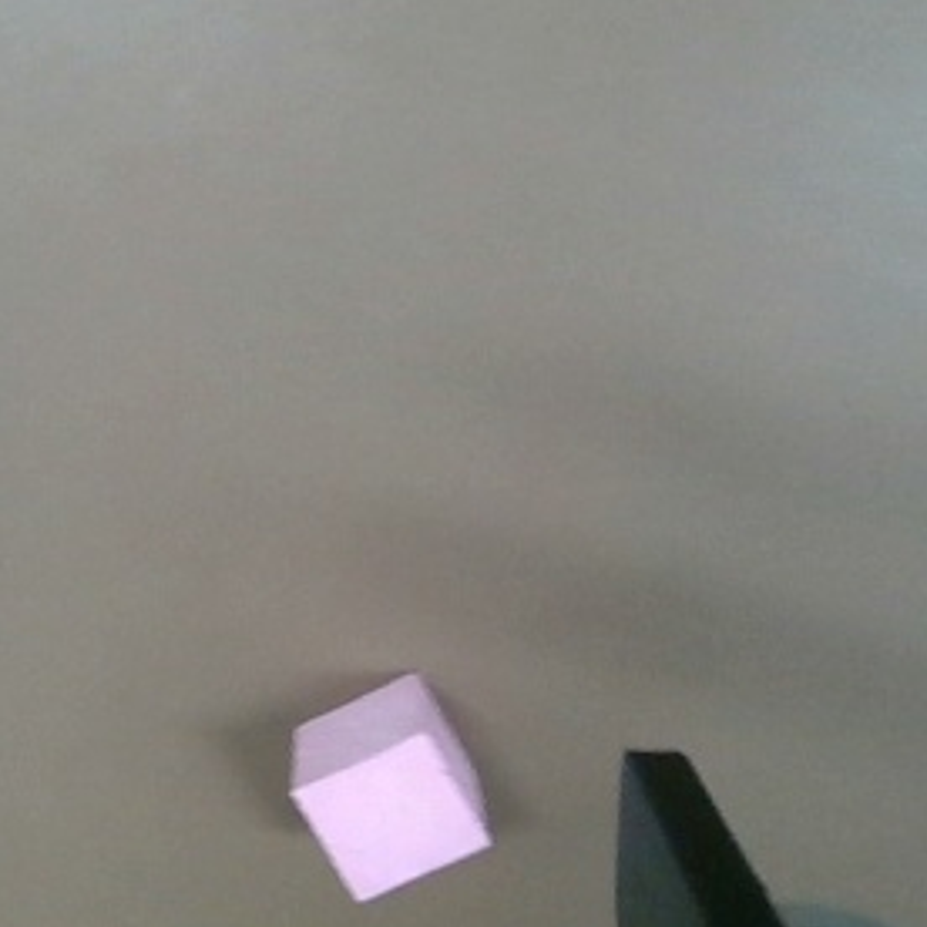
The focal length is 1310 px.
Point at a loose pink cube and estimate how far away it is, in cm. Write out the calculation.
Pixel: (394, 784)
Opposite edges: (343, 703), (429, 875)
Apparent size = √((429 - 343)² + (875 - 703)²) = 192 px
True size ≈ 8.2 cm
Depth = focal length × true size / apparent size = 1310 × 8.2 / 192 = 55.9 cm
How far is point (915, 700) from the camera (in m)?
0.600
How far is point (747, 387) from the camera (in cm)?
57.5
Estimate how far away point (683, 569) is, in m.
0.591
